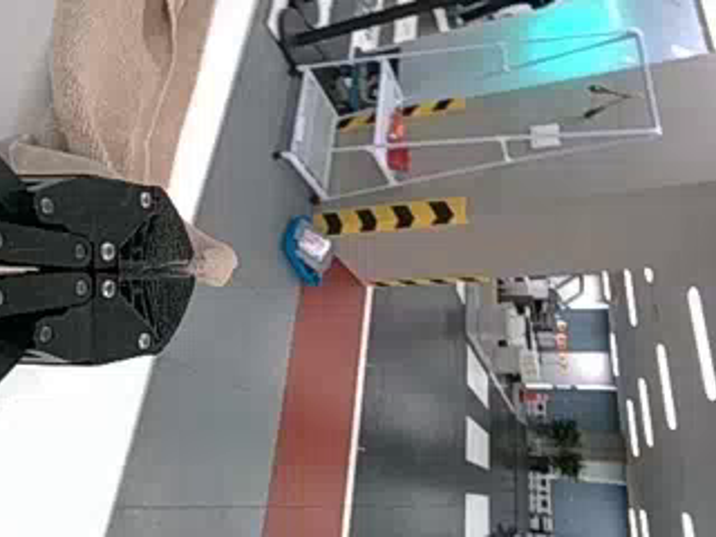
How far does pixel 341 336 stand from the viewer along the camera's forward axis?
2825 mm

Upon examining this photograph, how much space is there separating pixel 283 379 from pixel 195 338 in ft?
2.045

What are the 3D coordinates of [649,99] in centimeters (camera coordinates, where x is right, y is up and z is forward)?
(114.9, 66.6, 189.9)

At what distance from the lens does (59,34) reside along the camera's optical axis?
356 millimetres

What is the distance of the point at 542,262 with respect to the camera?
8.500 feet

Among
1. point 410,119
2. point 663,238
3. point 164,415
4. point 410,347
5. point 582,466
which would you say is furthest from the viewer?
point 582,466

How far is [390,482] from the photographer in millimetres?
3443

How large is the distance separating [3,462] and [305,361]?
2.089m

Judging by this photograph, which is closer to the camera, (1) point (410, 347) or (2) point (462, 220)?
(2) point (462, 220)

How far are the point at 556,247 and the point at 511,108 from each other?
0.721 m

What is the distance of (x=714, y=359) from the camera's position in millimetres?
5178

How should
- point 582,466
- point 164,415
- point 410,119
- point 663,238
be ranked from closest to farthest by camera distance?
point 164,415 < point 663,238 < point 410,119 < point 582,466

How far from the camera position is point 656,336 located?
7.926 metres

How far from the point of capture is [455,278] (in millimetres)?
2884

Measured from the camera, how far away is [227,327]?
6.044ft

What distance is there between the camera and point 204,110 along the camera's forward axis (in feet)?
1.851

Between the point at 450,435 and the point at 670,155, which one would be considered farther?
the point at 450,435

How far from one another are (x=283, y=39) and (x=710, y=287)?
5.244 metres

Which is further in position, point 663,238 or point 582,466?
point 582,466

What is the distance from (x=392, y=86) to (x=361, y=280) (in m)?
1.237

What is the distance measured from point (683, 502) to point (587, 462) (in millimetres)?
6848

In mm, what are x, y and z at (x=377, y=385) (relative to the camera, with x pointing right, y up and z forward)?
(127, -797, 3305)

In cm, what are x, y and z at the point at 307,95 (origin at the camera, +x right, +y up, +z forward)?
(-25.2, 86.6, 241.4)
